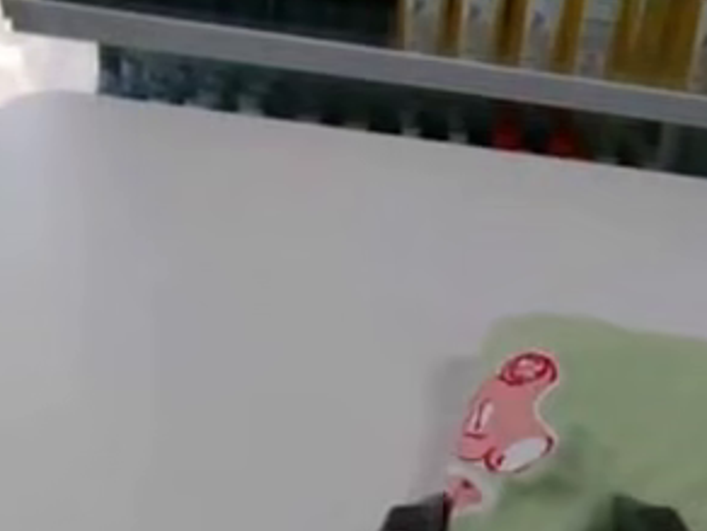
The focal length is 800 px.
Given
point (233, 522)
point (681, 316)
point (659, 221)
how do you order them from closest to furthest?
1. point (233, 522)
2. point (681, 316)
3. point (659, 221)

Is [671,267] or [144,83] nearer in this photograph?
[671,267]

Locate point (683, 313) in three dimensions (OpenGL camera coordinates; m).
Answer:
(0.147, -0.021, -0.335)

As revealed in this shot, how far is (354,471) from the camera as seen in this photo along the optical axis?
0.240 m

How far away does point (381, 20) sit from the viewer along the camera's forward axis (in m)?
1.019

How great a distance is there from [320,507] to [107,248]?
0.168 metres

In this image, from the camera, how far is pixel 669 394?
0.264 m

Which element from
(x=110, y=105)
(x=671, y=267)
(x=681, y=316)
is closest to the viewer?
(x=681, y=316)

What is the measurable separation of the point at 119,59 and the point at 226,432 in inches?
44.09

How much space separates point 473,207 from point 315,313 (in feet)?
0.446

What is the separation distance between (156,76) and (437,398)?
1.073 meters

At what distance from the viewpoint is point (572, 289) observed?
34.7cm

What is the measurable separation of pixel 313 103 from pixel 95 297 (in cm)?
94.1

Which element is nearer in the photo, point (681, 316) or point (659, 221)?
point (681, 316)

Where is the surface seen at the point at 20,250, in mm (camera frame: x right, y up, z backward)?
(-129, 5, -342)

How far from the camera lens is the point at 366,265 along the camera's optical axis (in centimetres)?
35.2

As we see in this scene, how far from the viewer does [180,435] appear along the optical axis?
9.86 inches

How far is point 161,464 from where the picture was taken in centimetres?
23.9

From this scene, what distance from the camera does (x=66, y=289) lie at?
1.047 ft

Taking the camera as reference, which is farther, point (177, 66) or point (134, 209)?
point (177, 66)

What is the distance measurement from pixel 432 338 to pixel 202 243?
11.3cm

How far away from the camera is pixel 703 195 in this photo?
45.9cm

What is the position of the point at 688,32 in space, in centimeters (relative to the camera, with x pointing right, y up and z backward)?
(41.9, 29.2, -96.3)
